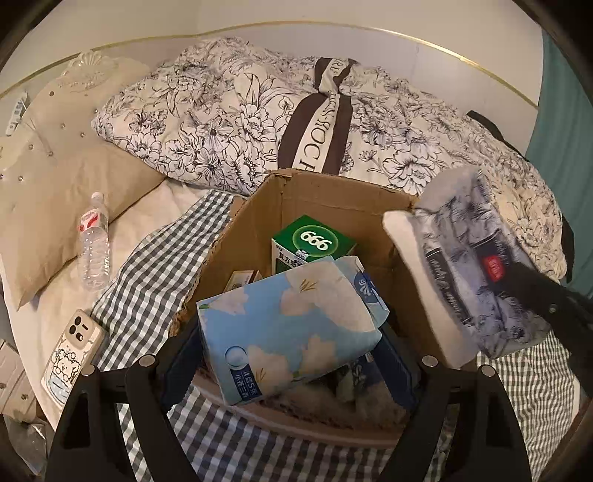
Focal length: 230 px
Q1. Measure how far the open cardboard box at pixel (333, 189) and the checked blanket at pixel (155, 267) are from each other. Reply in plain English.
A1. The distance of the open cardboard box at pixel (333, 189) from the checked blanket at pixel (155, 267) is about 291 millimeters.

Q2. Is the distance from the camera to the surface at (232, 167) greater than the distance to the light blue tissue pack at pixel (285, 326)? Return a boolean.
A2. true

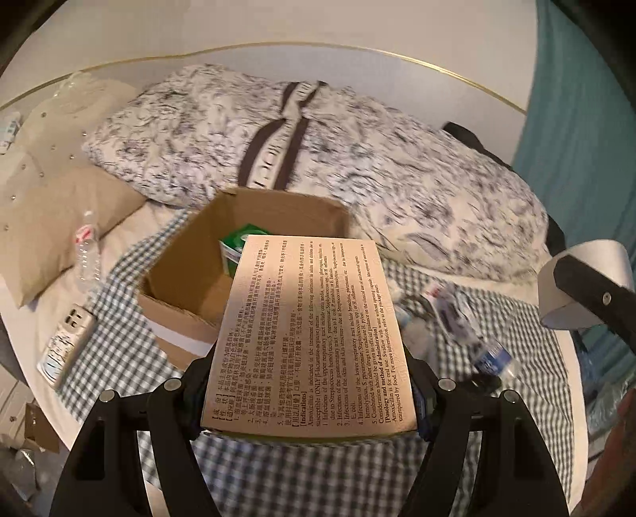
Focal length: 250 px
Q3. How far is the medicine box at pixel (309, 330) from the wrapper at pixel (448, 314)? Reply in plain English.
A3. The wrapper at pixel (448, 314) lies at a distance from the medicine box at pixel (309, 330) of about 399 millimeters.

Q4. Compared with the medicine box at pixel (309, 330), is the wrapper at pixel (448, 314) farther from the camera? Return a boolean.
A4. true

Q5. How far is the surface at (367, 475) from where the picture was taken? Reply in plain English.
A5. Relative to the camera, the surface at (367, 475) sits at a depth of 216 millimeters.

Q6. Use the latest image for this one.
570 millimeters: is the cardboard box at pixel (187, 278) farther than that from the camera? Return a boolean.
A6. false

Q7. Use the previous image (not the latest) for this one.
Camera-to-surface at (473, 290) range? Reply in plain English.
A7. The depth at the surface at (473, 290) is 90 millimeters.

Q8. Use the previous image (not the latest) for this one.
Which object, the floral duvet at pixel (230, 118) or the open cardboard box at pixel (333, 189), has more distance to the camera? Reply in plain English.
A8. Seen from the camera, of the floral duvet at pixel (230, 118) and the open cardboard box at pixel (333, 189) the further one is the floral duvet.

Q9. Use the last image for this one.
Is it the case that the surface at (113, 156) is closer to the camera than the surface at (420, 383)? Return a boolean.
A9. false

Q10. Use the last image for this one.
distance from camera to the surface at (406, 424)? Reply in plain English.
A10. The surface at (406, 424) has a depth from the camera of 65 millimeters.

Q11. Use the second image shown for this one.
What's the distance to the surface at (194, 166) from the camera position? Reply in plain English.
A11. The estimated depth of the surface at (194, 166) from the camera is 505 millimeters.

